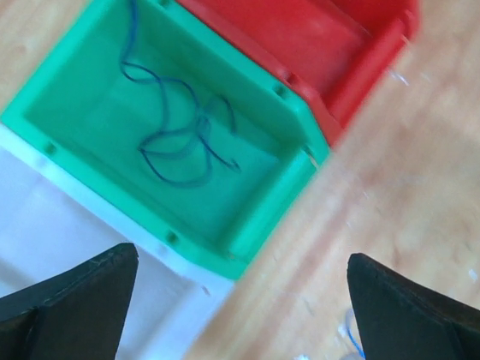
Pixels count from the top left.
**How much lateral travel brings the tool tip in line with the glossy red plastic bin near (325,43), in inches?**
right: 2.6in

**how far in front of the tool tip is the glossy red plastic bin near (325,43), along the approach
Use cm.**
22.1cm

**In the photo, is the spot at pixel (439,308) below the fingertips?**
yes

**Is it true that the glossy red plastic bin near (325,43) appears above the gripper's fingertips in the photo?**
yes

